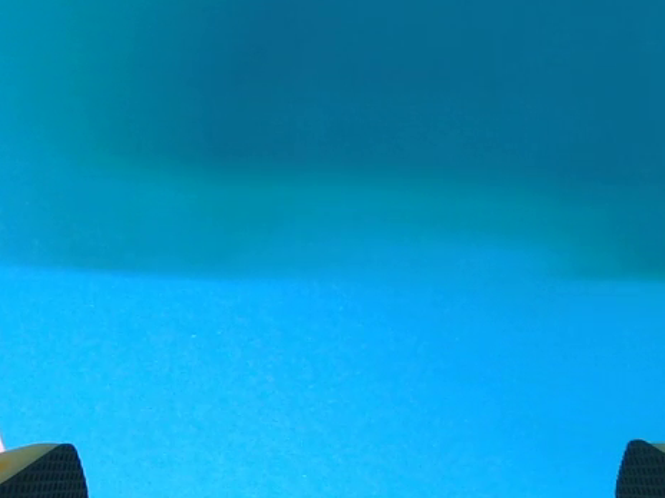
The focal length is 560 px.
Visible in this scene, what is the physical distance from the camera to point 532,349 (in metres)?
0.131

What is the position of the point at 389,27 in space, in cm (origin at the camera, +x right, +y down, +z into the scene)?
(1.1, -4.3, 11.0)

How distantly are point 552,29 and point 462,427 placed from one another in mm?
93

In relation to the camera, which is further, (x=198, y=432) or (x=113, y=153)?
(x=198, y=432)

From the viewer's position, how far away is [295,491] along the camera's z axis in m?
0.151

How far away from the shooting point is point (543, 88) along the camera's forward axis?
0.366 feet

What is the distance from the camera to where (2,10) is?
11.2 cm

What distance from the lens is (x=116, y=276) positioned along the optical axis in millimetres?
130

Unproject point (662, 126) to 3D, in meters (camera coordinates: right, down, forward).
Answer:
(0.067, -0.025, 0.113)

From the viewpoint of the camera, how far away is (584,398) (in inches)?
5.29

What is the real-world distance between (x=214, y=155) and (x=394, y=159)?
38 mm

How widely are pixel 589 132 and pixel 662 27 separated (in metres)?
0.023

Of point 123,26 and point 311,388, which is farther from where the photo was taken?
point 311,388

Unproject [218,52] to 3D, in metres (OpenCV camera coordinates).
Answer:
(-0.023, -0.039, 0.113)

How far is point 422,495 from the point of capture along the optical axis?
147 millimetres

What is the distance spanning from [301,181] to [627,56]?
0.227 ft

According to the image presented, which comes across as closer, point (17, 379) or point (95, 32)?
point (95, 32)

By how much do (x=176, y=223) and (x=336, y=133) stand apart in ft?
0.133

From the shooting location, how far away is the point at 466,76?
11.2 centimetres

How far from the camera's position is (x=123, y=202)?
12.4 cm
